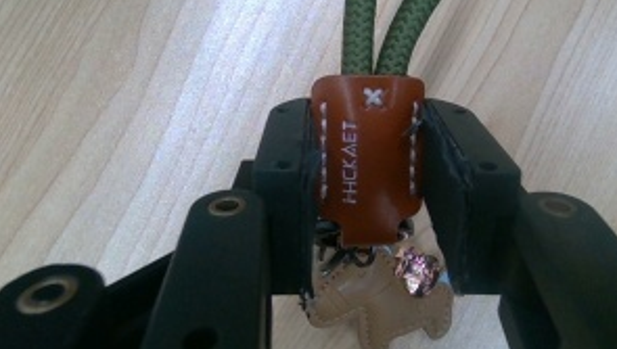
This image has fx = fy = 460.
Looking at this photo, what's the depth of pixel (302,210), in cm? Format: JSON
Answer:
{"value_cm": 8.1}
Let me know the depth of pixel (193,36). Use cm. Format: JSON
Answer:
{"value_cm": 16.2}
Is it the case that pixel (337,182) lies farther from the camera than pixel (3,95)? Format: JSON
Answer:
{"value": false}
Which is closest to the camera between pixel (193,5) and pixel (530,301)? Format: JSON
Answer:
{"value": "pixel (530,301)"}
